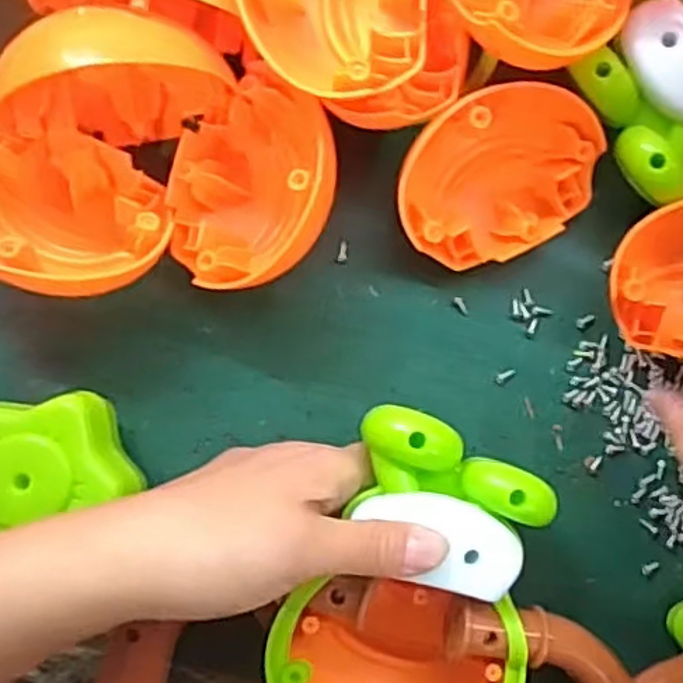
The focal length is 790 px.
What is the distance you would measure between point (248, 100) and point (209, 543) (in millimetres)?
182

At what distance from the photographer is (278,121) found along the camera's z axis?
34.8 cm

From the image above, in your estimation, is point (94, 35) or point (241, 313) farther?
point (241, 313)

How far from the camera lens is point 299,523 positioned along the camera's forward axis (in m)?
0.268

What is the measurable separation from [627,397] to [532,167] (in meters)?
0.115

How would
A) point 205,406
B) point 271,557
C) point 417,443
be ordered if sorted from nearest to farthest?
point 271,557 → point 417,443 → point 205,406

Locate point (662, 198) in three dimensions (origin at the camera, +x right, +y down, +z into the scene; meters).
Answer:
(0.135, -0.060, 0.318)

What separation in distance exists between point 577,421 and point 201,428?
0.552ft

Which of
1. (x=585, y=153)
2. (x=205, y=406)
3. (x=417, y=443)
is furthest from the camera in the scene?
(x=205, y=406)

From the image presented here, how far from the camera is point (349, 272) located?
1.185ft

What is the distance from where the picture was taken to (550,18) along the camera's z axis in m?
0.325

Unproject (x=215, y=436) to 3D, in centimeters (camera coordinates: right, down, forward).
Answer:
(-5.3, 4.2, 36.0)

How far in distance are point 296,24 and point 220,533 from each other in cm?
20.1

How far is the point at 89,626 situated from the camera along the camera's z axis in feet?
0.840

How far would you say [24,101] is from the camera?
33.8 cm

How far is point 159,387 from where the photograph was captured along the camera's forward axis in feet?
1.200

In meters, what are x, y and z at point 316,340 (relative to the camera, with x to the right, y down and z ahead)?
(-0.010, -0.001, 0.361)

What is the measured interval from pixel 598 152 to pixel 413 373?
127 millimetres

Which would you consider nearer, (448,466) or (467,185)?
(448,466)

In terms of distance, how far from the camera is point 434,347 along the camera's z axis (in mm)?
359

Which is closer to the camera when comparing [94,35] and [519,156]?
[94,35]

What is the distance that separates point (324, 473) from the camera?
0.296m

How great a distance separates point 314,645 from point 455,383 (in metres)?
0.126
